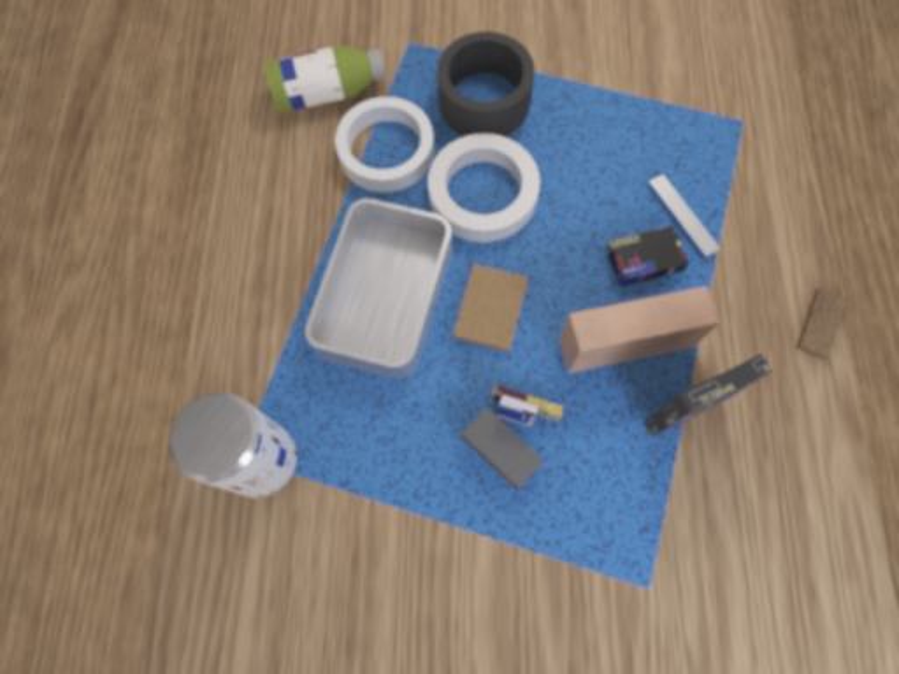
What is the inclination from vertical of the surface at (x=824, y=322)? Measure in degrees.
90°
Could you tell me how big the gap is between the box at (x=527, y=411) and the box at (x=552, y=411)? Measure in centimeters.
0.5 cm
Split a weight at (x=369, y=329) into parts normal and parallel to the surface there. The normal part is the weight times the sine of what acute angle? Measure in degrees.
90°
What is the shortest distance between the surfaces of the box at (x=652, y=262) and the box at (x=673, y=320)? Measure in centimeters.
3.8 cm
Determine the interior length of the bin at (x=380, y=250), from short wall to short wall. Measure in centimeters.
14.6 cm
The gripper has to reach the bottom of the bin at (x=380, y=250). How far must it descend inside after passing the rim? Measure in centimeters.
3.5 cm
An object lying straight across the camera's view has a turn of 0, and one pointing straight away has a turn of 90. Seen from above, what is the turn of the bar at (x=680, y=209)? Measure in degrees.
61°
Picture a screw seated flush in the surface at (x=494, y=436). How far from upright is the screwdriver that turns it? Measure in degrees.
0°
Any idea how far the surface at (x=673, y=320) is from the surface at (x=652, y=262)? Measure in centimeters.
9.0 cm
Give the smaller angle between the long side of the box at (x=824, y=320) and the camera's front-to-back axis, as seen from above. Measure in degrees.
29°
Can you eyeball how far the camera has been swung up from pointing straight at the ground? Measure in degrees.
19°
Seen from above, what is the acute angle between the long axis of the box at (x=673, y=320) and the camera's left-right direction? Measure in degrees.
12°
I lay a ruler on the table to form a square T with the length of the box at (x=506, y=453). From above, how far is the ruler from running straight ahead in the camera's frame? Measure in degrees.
44°
